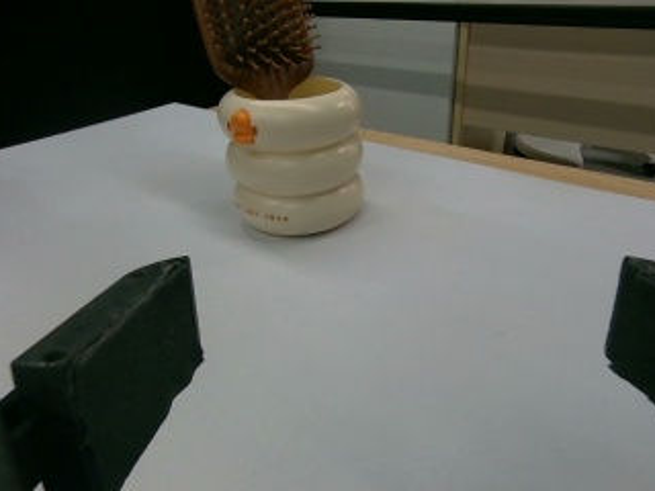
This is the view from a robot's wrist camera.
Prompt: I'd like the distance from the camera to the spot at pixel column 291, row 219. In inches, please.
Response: Depth: 12.6 in.

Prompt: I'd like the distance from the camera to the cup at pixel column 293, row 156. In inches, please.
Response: Depth: 11.9 in.

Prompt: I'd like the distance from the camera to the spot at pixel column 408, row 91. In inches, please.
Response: Depth: 61.2 in.

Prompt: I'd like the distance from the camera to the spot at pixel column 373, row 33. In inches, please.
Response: Depth: 60.7 in.

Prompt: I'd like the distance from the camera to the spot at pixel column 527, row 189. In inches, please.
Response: Depth: 15.0 in.

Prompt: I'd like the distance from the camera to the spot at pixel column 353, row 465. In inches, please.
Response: Depth: 7.0 in.

